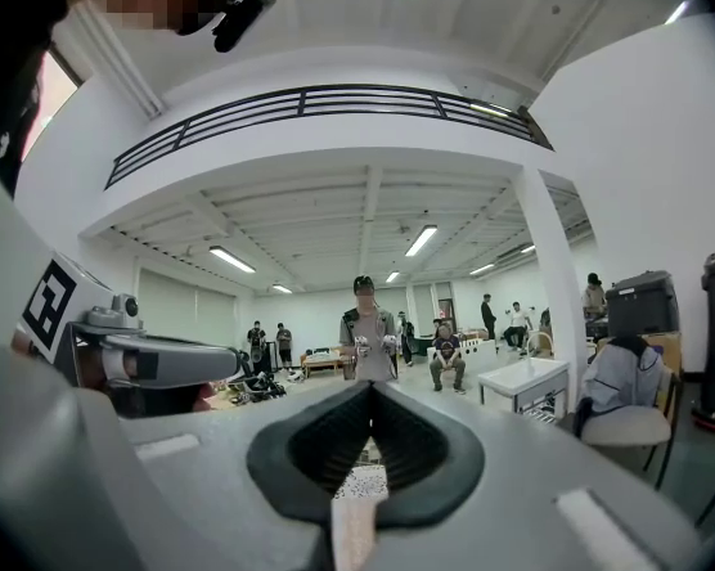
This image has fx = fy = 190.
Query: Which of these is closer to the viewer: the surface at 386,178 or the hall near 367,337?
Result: The hall near 367,337
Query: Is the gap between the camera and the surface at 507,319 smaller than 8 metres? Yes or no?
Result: Yes
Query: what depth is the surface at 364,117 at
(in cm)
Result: 134.5 centimetres
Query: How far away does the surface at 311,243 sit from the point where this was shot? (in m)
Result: 3.403 metres
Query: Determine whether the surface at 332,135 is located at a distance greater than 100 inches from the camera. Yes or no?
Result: No
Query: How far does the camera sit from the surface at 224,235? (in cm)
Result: 229.0 centimetres
